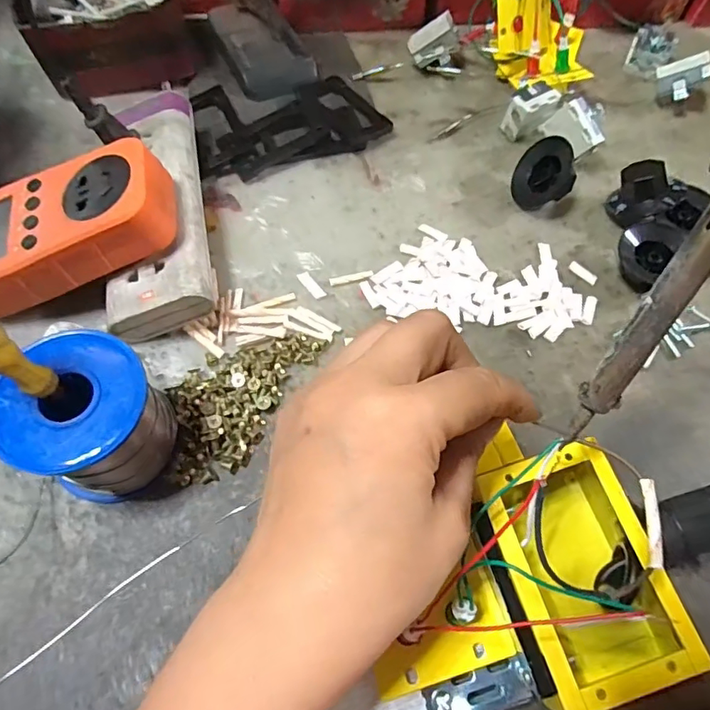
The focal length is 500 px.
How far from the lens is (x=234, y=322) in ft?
1.005

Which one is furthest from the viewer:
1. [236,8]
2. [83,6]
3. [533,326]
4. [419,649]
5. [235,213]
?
[236,8]

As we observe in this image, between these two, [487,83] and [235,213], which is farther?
[487,83]

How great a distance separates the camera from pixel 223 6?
427 millimetres

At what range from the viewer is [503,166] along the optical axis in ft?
1.250

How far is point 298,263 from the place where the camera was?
333mm

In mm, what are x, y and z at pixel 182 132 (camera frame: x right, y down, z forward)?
(-113, -146, 331)

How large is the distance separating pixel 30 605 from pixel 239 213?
25.3 centimetres

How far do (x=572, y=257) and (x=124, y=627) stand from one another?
0.338 meters

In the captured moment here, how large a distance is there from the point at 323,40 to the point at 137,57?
156 millimetres

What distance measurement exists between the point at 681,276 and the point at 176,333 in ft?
0.842

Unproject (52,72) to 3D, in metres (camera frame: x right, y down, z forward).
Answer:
(-0.223, -0.208, 0.373)

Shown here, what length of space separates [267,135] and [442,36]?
0.542 ft

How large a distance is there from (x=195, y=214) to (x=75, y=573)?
0.202 meters

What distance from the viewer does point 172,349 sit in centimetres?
30.0

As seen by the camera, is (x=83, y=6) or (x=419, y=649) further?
(x=83, y=6)

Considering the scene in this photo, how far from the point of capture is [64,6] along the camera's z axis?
38.1cm

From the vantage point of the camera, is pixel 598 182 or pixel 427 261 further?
pixel 598 182

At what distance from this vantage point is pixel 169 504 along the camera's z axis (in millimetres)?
259

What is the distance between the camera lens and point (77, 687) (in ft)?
0.722

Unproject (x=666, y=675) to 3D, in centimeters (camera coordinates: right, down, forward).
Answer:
(12.0, 12.4, 19.5)

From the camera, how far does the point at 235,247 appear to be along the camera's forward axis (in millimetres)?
336

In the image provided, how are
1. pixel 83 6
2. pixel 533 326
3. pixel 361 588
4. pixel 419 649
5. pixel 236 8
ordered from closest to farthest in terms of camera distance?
pixel 361 588 → pixel 419 649 → pixel 533 326 → pixel 83 6 → pixel 236 8
